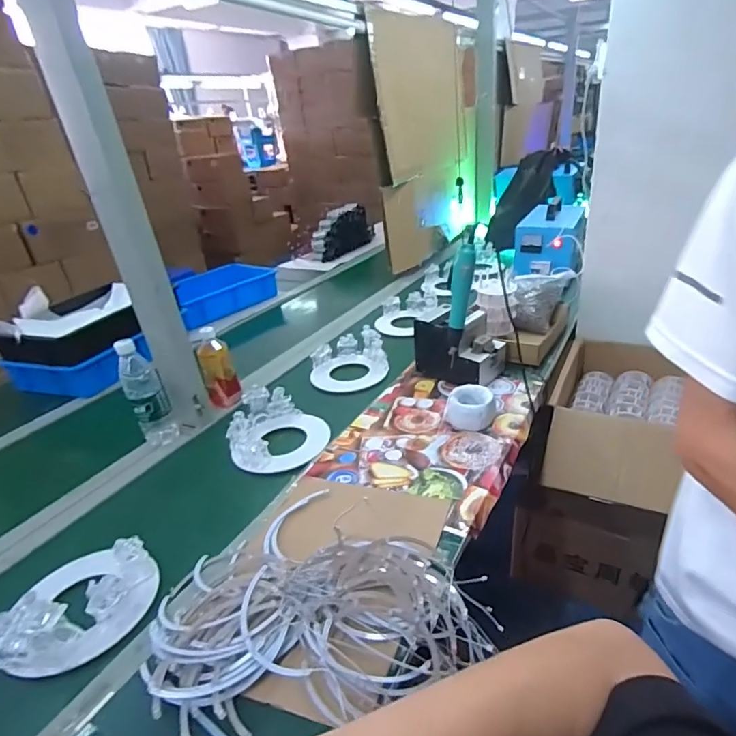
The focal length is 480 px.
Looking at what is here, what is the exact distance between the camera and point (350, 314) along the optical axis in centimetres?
167.3

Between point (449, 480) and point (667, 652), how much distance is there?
401mm

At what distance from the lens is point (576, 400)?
1357mm

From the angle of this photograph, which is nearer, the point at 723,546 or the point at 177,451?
the point at 723,546

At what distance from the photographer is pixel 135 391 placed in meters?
1.06

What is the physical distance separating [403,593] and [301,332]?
1599 mm

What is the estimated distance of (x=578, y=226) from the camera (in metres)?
1.61

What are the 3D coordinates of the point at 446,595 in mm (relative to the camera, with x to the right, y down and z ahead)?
(108, 304, 617)

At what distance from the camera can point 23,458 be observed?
128.9 centimetres

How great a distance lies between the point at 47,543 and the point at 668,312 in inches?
40.27

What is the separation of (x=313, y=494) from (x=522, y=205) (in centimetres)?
201.5

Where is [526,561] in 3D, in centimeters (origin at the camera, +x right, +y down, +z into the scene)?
(44.3, 53.2, 125.4)

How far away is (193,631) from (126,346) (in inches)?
23.52

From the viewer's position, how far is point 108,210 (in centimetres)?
94.8

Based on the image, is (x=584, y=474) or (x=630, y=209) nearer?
(x=584, y=474)

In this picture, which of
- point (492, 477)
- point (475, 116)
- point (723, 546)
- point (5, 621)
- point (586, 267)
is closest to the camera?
point (723, 546)

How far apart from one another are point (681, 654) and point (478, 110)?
8.330ft

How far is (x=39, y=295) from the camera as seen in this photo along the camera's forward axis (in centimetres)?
143.1

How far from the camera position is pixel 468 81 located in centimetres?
249.2

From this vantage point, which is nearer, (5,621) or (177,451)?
(5,621)

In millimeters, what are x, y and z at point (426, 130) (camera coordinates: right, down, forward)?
(243, -913, 1898)

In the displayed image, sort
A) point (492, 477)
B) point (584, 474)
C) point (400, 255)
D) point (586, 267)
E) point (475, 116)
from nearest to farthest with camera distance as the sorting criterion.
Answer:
point (492, 477) → point (584, 474) → point (586, 267) → point (400, 255) → point (475, 116)

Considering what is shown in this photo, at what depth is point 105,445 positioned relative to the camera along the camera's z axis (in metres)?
1.42
